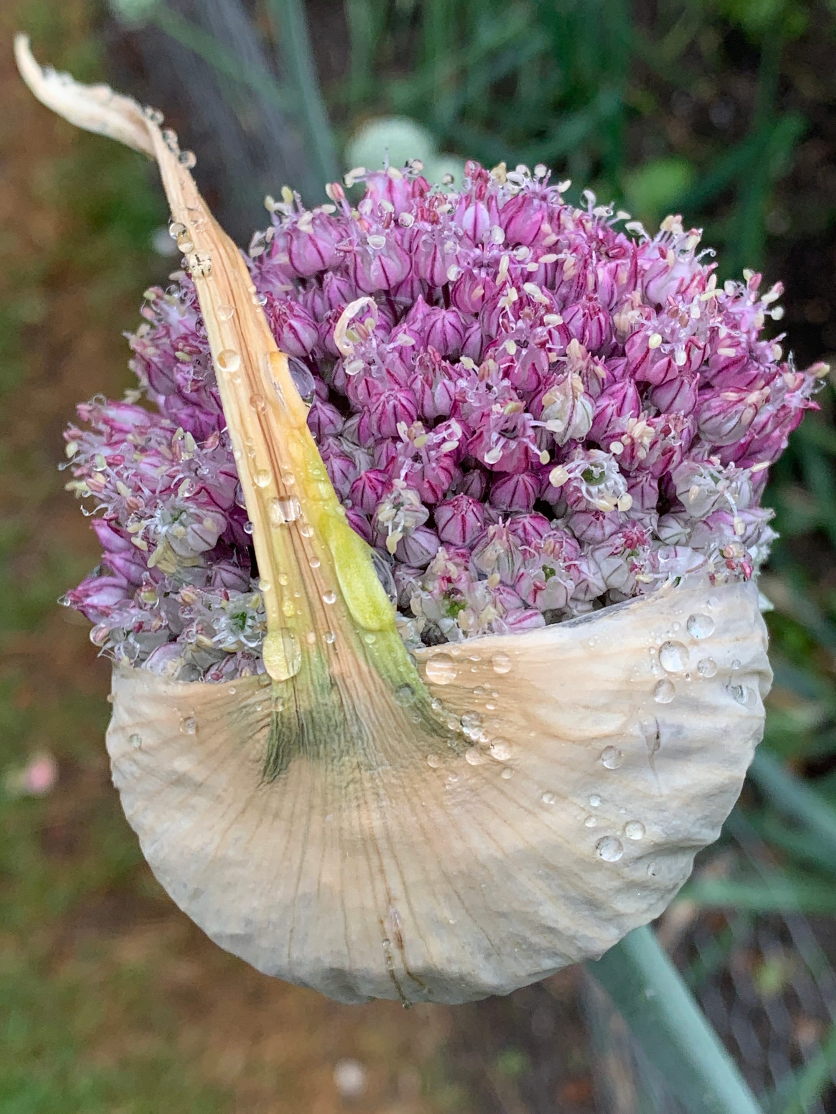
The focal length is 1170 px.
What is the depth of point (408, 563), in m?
0.09
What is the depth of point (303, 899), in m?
0.09
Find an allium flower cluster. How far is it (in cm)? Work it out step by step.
Pixel: (452, 419)
Endpoints: (78, 491), (825, 369)
Size in pixels = sqrt((825 - 78)**2 + (491 - 369)**2) = 757 px
True size ~ 6.4 cm
Distance from the camera = focal length * true size / size in pixels = 1170 * 6.4 / 757 = 9.9 cm
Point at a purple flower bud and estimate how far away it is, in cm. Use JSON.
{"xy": [728, 413], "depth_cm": 10.2}
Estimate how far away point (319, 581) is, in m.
0.08
